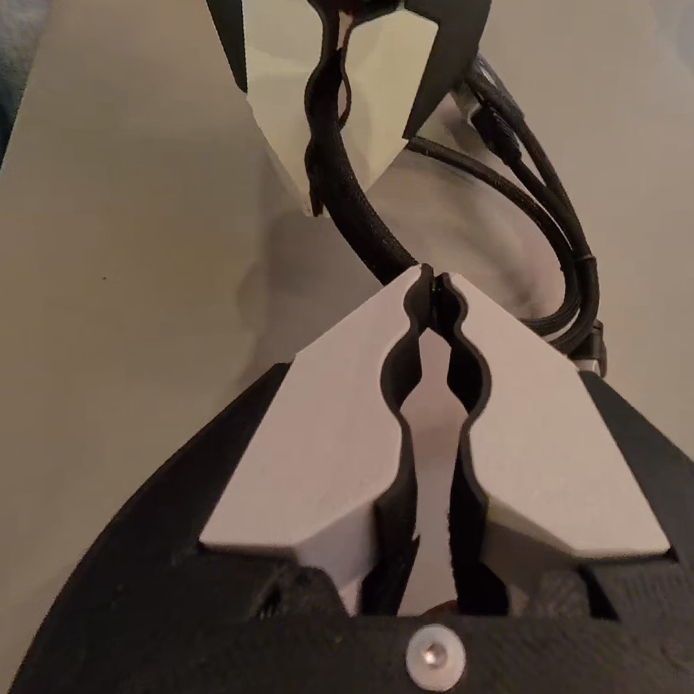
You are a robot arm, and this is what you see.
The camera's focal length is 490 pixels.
How far into the scene is the spot at (x=534, y=389), counting from the camera? I need it in cm. Leave out the unit. -> 8.6
From the camera's viewpoint, is the spot at (x=307, y=598) closer in than the spot at (x=209, y=201)? -> yes
In this picture, how far from the camera is the spot at (x=175, y=279)? I need it in cm. Leave out the unit. -> 23.9
